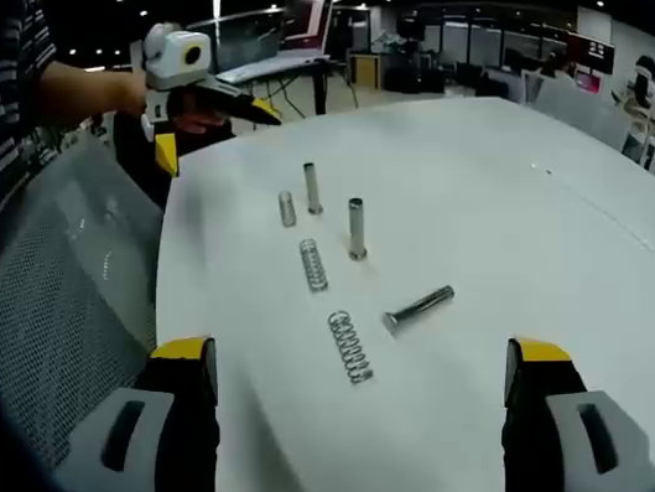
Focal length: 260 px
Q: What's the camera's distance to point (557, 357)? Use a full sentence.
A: Relative to the camera, point (557, 357) sits at a depth of 6.4 centimetres.
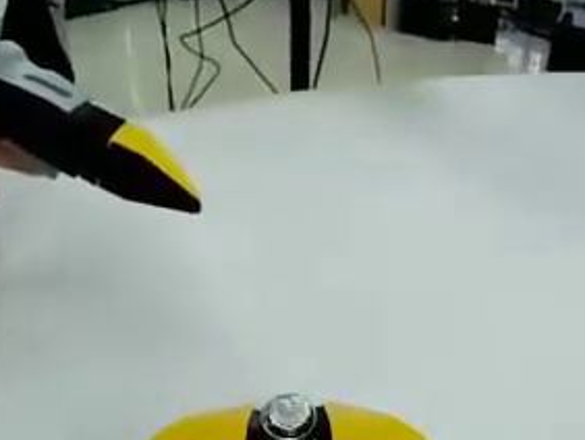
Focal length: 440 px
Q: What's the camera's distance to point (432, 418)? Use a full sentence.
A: Relative to the camera, point (432, 418) sits at a depth of 16.3 centimetres.
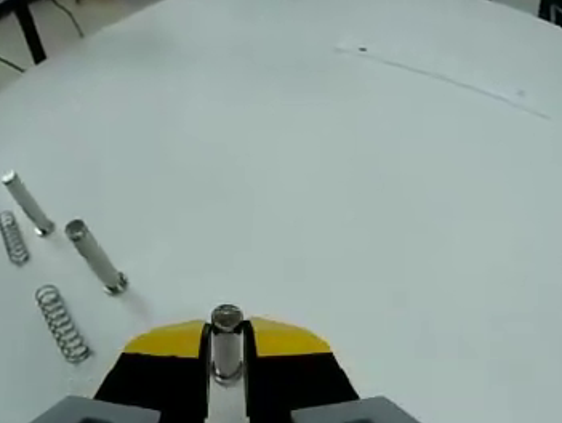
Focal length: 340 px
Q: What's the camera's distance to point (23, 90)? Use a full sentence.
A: Relative to the camera, point (23, 90) sits at a depth of 38.0 centimetres.
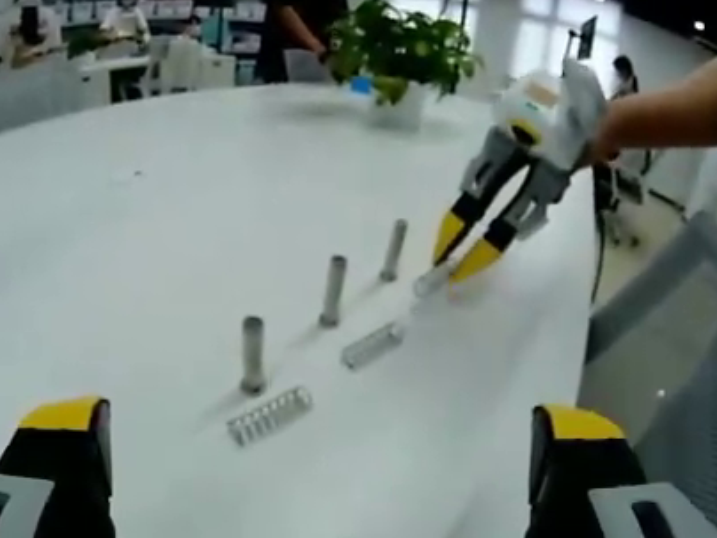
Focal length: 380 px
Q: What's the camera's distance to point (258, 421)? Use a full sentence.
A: Relative to the camera, point (258, 421) sits at a depth of 20.4 centimetres.
